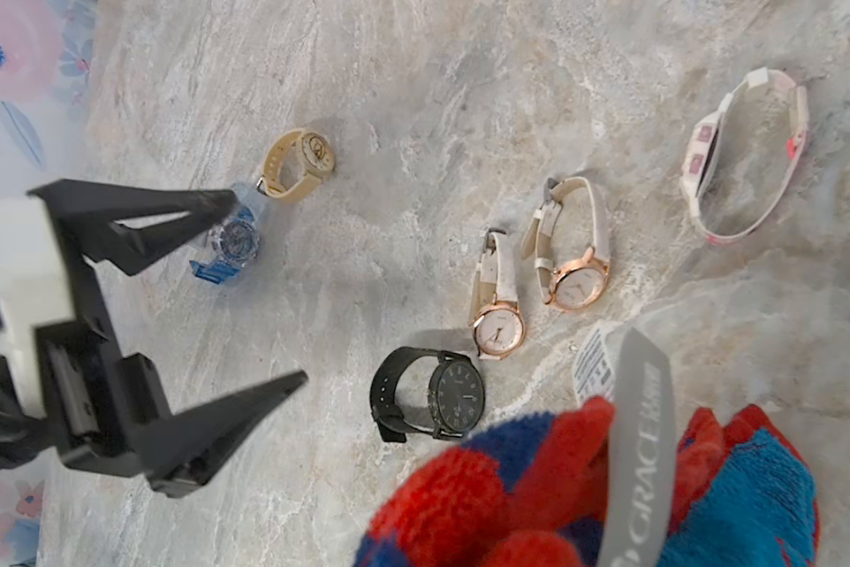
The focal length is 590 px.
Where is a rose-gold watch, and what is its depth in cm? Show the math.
Position in the image: (572, 282)
Edges: (563, 179), (567, 310)
Apparent size = √((567 − 563)² + (310 − 179)²) = 131 px
Real size ≈ 7.2 cm
Depth = focal length × real size / apparent size = 590 × 7.2 / 131 = 32.4 cm
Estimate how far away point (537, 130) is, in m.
0.352
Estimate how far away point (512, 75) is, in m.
0.367
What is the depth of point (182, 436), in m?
0.255
